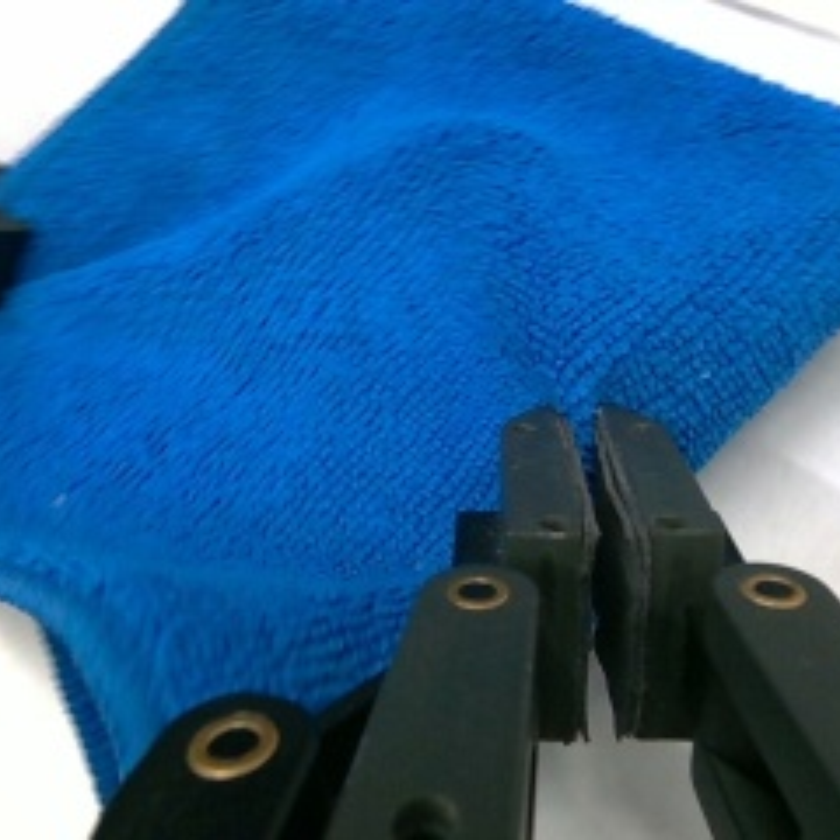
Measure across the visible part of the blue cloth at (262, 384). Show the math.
Actual span ≈ 13.9 cm
Edges: (5, 599), (669, 46)
Span in the image = √((669 − 5)² + (599 − 46)²) = 864 px
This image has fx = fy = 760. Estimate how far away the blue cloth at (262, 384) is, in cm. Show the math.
Depth = focal length × actual span / span in the image = 760 × 13.9 / 864 = 12.2 cm
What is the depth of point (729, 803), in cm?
6.6
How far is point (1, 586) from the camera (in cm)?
10.1
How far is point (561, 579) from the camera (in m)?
0.073
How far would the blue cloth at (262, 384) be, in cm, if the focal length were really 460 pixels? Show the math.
Depth = focal length × actual span / span in the image = 460 × 13.9 / 864 = 7.4 cm
